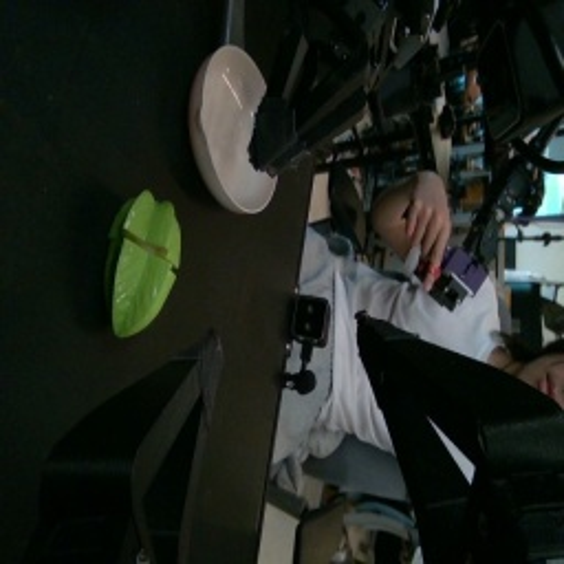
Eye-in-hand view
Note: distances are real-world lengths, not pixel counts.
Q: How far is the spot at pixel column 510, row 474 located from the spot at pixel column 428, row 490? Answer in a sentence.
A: The Euclidean distance from the spot at pixel column 510, row 474 to the spot at pixel column 428, row 490 measures 0.035 m.
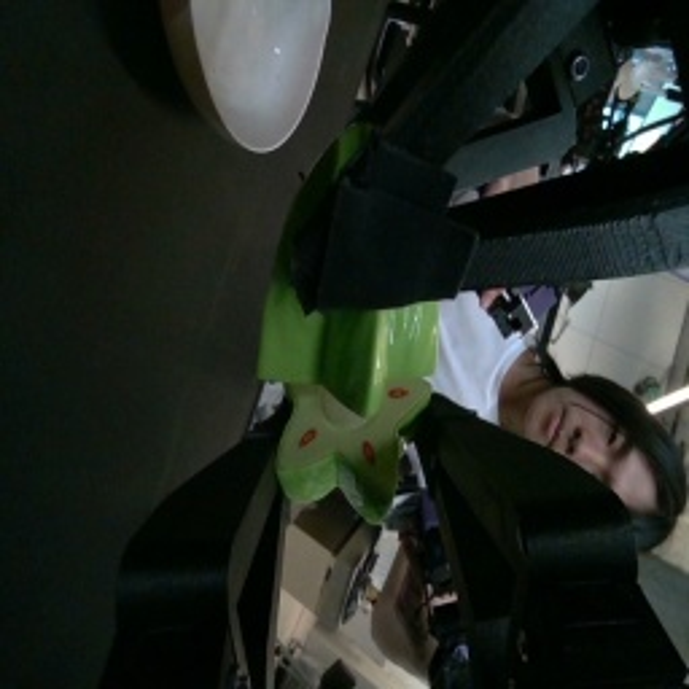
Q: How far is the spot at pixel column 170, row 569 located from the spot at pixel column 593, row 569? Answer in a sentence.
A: The Euclidean distance from the spot at pixel column 170, row 569 to the spot at pixel column 593, row 569 measures 0.072 m.
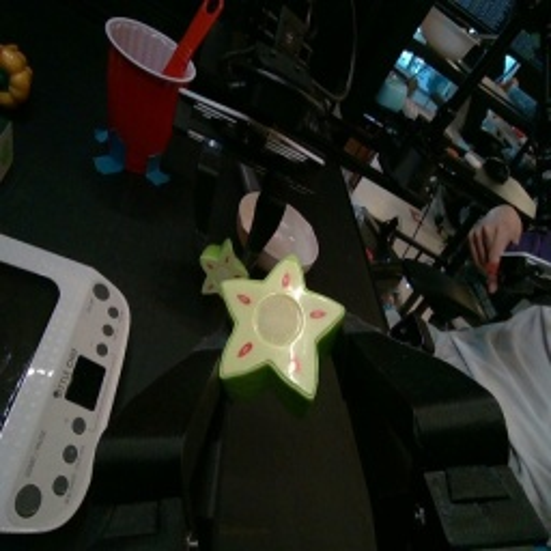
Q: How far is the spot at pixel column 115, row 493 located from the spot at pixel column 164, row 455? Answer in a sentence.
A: The Euclidean distance from the spot at pixel column 115, row 493 to the spot at pixel column 164, row 455 measures 0.012 m.
